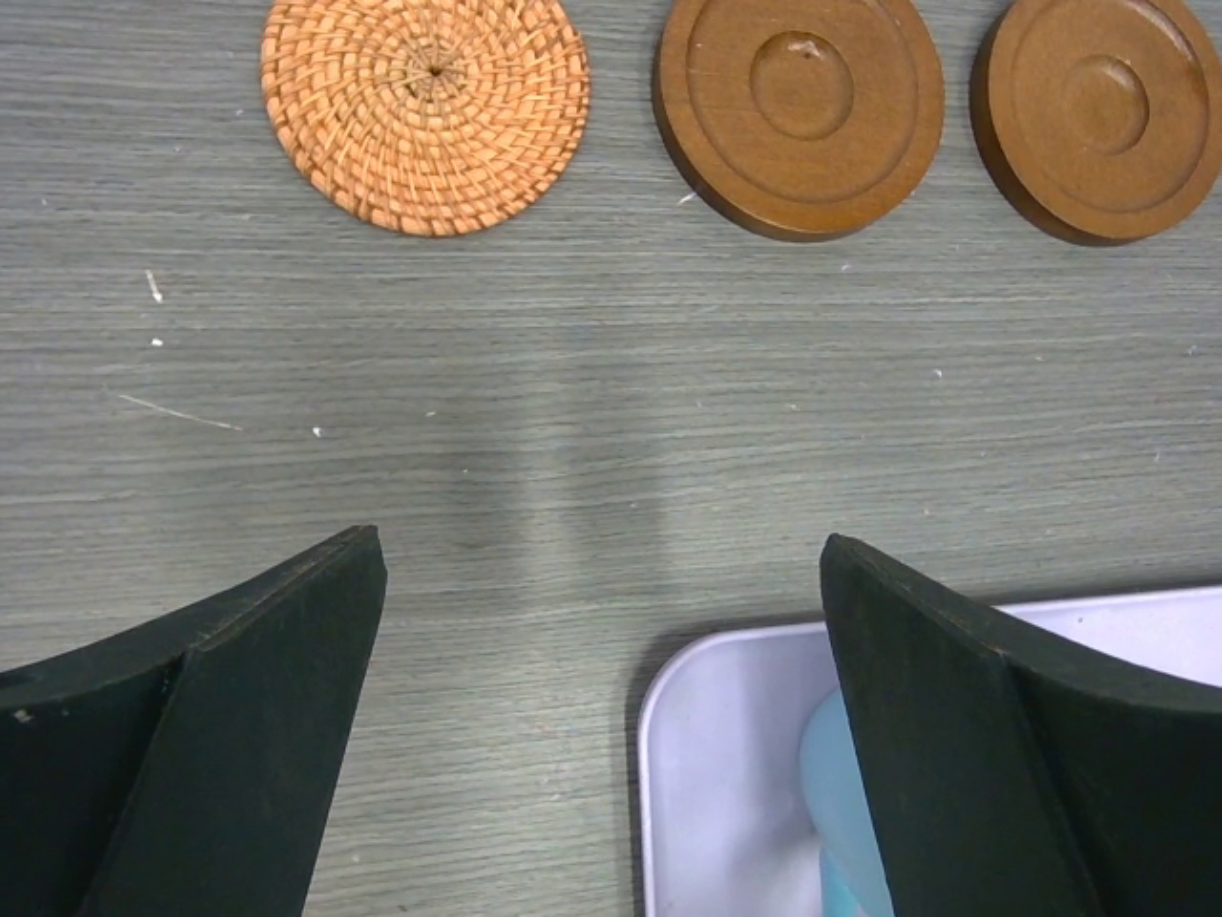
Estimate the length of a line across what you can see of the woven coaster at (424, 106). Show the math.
Actual size ≈ 10.3 cm
Edges: (270, 118), (587, 118)
Apparent size = 587 − 270 = 317 px
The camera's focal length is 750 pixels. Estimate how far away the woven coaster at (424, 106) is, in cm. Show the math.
Distance from the camera = focal length × actual size ÷ apparent size = 750 × 10.3 ÷ 317 = 24.4 cm
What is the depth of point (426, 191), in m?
0.24
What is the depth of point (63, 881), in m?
0.07
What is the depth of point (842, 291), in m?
0.28
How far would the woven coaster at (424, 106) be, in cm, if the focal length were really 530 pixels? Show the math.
Distance from the camera = focal length × actual size ÷ apparent size = 530 × 10.3 ÷ 317 = 17.2 cm
